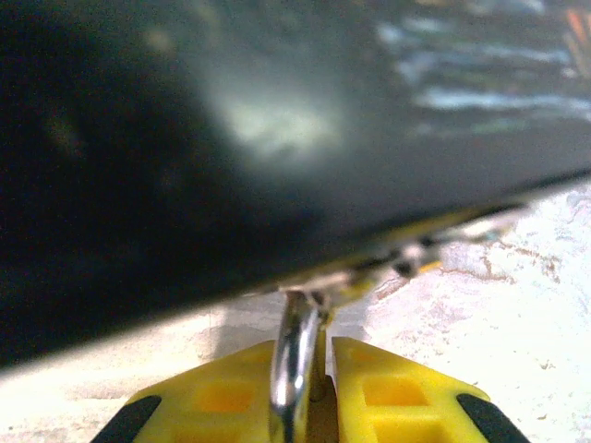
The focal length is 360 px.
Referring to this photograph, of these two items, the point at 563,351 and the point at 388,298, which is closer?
the point at 388,298

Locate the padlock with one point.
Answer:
[294,355]

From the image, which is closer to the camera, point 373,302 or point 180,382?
point 180,382

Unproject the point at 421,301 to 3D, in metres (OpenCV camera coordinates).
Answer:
(0.045, 0.029, 0.133)

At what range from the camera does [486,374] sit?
14.0 centimetres

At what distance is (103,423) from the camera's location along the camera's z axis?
0.079 m

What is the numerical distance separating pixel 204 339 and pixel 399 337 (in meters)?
0.067

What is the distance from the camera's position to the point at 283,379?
0.068 m

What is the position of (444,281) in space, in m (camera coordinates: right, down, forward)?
(0.056, 0.023, 0.141)

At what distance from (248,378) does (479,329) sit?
0.111m

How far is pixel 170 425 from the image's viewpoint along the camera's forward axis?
0.057m

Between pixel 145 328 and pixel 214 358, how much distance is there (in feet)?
0.063

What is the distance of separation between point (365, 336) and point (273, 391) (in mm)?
59

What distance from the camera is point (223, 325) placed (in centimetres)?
9.6

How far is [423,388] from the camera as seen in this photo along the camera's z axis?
0.066 m

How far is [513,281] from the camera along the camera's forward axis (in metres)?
0.163

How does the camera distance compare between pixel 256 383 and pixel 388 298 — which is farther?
pixel 388 298

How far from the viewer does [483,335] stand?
144mm
